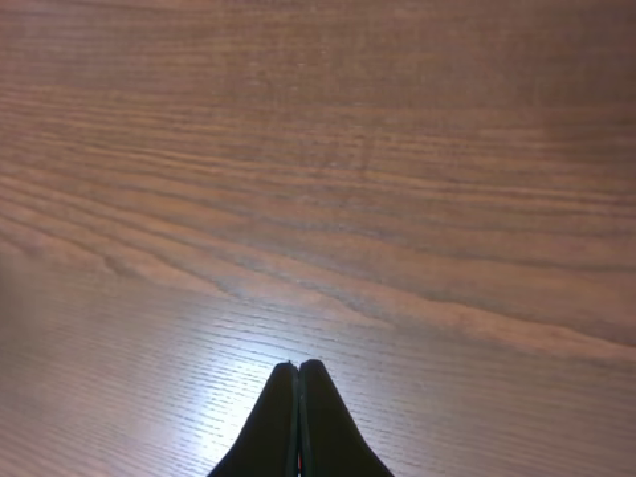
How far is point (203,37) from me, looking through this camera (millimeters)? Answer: About 286 mm.
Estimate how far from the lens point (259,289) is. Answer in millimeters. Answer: I'd estimate 276 mm.
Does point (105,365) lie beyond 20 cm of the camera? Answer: Yes.
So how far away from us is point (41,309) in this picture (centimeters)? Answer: Around 32.4 cm.
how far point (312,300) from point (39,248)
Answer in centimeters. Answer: 22.5 cm
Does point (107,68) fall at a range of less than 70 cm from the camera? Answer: Yes.
